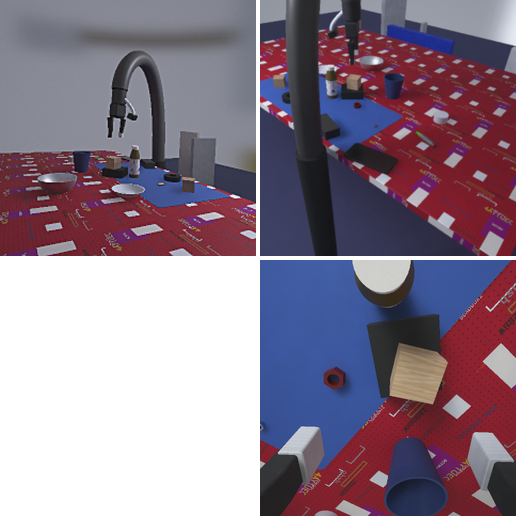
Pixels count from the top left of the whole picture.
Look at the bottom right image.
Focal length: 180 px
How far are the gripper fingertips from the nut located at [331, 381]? About 18.2 centimeters.
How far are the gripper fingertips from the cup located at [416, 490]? About 22.4 centimeters.
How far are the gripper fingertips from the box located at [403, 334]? About 13.8 centimeters.
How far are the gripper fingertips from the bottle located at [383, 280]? About 8.9 centimeters.
